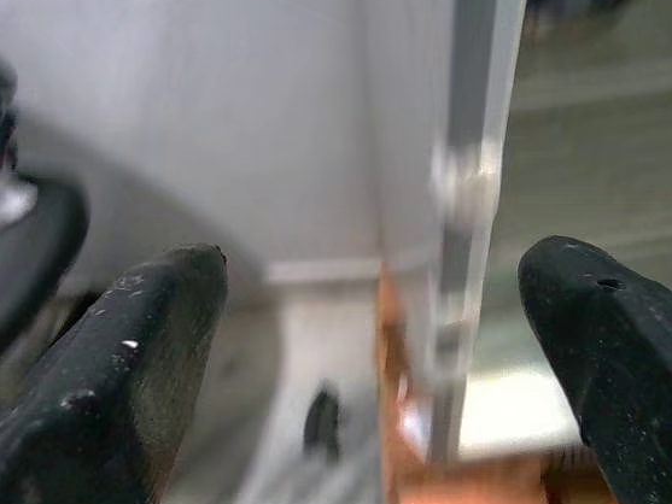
the depth at the point at [133, 311] in cm? Digits only.

6.9

the depth at the point at [656, 197] in cm? Digits only.

45.5

the depth at the point at [146, 438] in cm? Digits only.

6.8

the depth at the point at [613, 77] in cm? Digits only.

33.3

the depth at the point at [471, 22] in cm? Digits only.

20.1

the depth at the point at [556, 3] in cm? Digits only.

36.6

Where along the depth axis is the point at [257, 198], counting from the camera in cm? Digits only.

85.0

how far between the point at [656, 197] and the point at [613, 77]
Answer in cm. Digits only.

17.9

